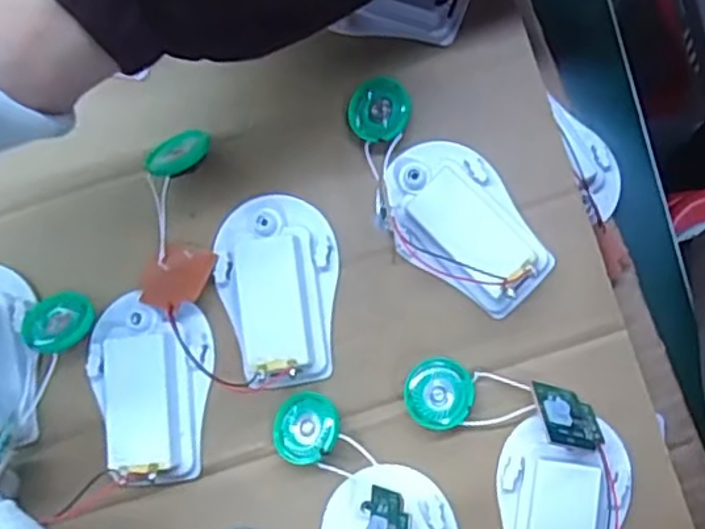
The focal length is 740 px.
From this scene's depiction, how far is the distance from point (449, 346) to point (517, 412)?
4.0 centimetres

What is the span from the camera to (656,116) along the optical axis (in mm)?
784

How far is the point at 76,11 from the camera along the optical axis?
0.769ft

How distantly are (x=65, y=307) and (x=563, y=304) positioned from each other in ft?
0.70

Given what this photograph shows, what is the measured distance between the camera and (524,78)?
1.078 ft

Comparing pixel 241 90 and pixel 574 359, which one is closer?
pixel 574 359

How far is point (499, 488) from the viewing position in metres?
0.30

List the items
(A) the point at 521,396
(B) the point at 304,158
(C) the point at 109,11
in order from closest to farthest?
(C) the point at 109,11 < (A) the point at 521,396 < (B) the point at 304,158

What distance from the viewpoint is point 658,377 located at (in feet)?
1.08

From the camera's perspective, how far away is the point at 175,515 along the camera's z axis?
1.099 ft

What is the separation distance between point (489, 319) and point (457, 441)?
5.3cm

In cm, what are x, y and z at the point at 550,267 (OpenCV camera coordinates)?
(8.6, 0.1, 31.0)

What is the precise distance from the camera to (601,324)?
12.12 inches

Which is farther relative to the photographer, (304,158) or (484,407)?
(304,158)

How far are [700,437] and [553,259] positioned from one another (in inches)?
4.28

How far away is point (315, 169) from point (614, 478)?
0.18 meters

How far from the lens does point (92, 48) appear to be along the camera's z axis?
0.797ft

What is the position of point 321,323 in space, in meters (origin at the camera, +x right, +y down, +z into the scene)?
(-0.011, 0.024, 0.323)

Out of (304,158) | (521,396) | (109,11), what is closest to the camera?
(109,11)

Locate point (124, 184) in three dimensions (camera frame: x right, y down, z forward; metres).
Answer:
(-0.101, -0.037, 0.359)

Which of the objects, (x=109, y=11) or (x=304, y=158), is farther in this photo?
(x=304, y=158)

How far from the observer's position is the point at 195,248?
33.9 centimetres

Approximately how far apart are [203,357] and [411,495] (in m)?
0.10
